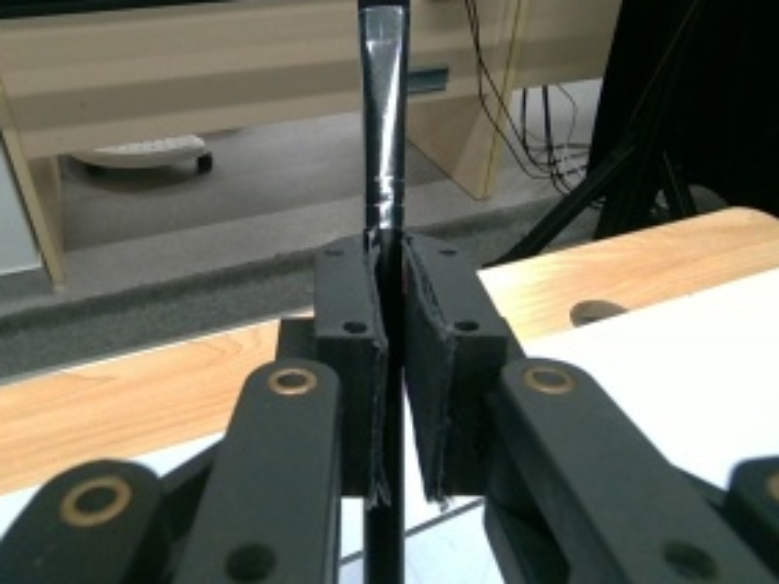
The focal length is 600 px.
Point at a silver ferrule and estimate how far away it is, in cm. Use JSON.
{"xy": [383, 20], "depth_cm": 10.5}
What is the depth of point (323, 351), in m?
0.078
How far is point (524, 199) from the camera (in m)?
1.746
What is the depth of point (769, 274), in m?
0.439
